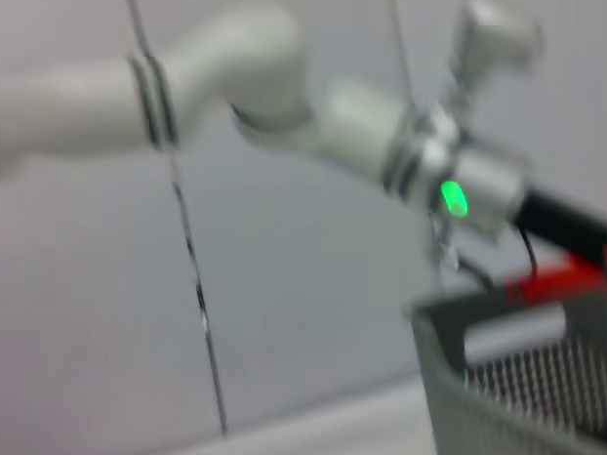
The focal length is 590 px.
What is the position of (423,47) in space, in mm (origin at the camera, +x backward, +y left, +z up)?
(-850, -171, 258)

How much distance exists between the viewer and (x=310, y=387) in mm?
901

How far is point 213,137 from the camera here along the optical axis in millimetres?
845

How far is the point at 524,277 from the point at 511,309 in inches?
1.29

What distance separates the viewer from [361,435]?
2.350ft

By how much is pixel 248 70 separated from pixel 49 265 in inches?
19.90

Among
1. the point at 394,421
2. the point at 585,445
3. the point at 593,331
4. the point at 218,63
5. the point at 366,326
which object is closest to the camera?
the point at 585,445

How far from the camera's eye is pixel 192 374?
86.1cm

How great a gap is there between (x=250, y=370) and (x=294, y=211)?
0.245 meters

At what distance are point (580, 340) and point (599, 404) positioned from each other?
65 mm

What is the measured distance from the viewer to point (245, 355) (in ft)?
2.878

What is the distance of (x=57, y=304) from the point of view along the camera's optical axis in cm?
81.7

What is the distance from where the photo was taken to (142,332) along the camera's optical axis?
844 mm

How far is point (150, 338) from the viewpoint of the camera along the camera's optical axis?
2.776ft

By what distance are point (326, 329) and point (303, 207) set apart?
0.625 feet

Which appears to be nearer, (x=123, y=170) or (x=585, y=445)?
(x=585, y=445)

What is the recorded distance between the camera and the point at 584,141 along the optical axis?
76.7 centimetres

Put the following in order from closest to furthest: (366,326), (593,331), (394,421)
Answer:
(593,331) < (394,421) < (366,326)

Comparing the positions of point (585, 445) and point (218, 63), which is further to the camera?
point (218, 63)

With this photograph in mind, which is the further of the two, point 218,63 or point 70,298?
point 70,298

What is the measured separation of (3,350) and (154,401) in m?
0.213

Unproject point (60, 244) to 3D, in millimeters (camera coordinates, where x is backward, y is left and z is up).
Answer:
(-813, 330, -23)

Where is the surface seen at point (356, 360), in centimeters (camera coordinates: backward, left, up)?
(-91.6, -8.3, -20.7)
